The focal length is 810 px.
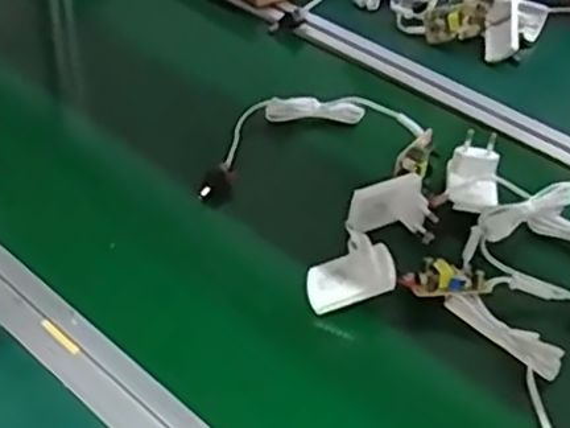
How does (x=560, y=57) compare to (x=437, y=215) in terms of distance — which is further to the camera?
(x=560, y=57)

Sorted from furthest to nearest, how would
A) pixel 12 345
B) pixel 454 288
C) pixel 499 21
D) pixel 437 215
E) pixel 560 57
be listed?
pixel 560 57, pixel 499 21, pixel 437 215, pixel 454 288, pixel 12 345

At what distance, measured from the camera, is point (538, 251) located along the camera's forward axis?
2.057 feet

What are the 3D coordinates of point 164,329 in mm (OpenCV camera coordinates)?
(-99, 95, 667)

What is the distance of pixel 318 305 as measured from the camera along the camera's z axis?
1.791 feet

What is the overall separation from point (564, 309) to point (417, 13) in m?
0.42

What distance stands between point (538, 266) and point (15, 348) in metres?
0.39

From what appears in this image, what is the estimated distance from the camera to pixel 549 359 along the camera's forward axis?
51.1 centimetres

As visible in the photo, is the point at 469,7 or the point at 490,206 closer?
the point at 490,206

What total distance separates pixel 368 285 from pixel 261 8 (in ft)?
1.47

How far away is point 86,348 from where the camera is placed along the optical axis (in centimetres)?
51.5

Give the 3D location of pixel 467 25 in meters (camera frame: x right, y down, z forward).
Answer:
(0.191, -0.197, 0.840)

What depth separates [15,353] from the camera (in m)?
0.48

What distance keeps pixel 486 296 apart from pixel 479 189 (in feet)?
0.37

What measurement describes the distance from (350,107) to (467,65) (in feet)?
0.70

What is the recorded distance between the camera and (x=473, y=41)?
85.5 cm

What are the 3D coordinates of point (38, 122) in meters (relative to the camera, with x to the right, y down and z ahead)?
(-0.230, -0.086, 0.761)

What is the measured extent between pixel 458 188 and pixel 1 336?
35.1 cm

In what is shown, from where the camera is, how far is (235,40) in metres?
0.87

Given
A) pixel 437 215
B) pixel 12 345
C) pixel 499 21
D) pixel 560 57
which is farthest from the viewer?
pixel 560 57

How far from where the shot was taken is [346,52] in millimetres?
871

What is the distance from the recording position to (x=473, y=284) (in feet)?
1.81

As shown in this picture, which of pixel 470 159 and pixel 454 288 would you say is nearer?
pixel 454 288
